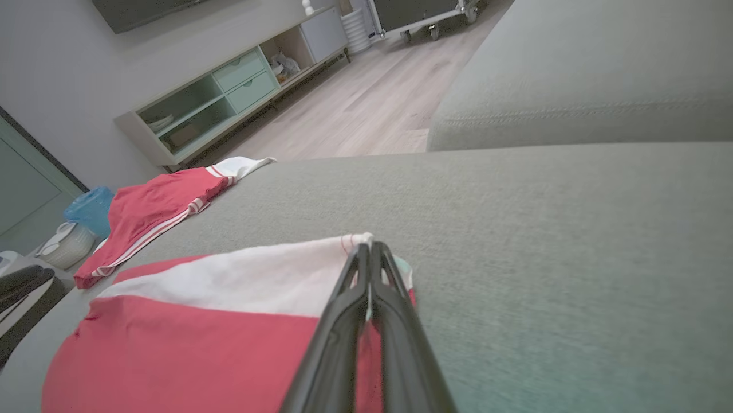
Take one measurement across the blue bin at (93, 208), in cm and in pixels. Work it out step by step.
Real size ≈ 25.0 cm
Endpoints: (84, 227), (105, 187)
Size in pixels = √((105 − 84)² + (227 − 187)²) = 45 px
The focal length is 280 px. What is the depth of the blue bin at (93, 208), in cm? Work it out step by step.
Depth = focal length × real size ÷ size in pixels = 280 × 25.0 ÷ 45 = 155.6 cm
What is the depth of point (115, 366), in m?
0.181
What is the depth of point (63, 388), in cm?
18.6
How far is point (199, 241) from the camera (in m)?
0.343
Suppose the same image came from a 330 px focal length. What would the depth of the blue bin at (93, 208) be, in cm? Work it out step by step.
Depth = focal length × real size ÷ size in pixels = 330 × 25.0 ÷ 45 = 183.3 cm
